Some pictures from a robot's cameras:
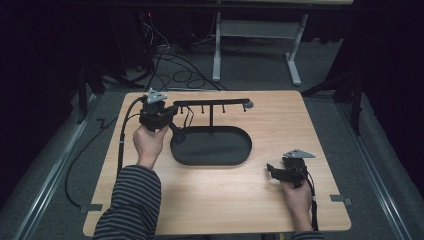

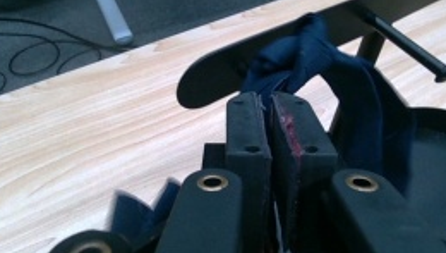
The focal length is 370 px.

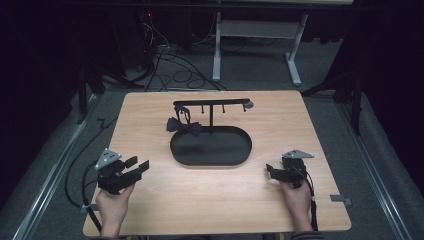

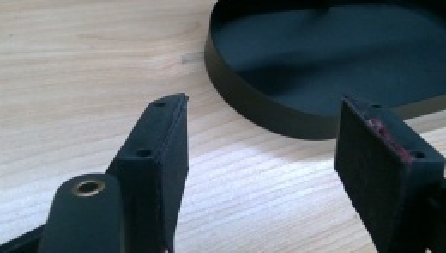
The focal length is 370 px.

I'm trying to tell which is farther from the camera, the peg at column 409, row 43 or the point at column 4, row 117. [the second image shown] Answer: point at column 4, row 117
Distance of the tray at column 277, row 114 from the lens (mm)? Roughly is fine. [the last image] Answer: 251
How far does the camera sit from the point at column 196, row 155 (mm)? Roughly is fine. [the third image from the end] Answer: 333
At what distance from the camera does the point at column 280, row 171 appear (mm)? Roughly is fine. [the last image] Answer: 249
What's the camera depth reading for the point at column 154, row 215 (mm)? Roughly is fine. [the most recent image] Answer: 76
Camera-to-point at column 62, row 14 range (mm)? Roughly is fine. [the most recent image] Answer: 295
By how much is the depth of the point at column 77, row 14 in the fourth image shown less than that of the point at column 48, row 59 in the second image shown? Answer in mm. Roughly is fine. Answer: 1030
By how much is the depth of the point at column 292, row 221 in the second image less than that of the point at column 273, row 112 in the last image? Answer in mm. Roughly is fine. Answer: 170
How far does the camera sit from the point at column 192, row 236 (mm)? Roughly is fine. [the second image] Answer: 59
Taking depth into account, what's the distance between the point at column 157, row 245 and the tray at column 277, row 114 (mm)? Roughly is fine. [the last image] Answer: 183
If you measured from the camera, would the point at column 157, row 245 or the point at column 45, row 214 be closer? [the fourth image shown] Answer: point at column 157, row 245
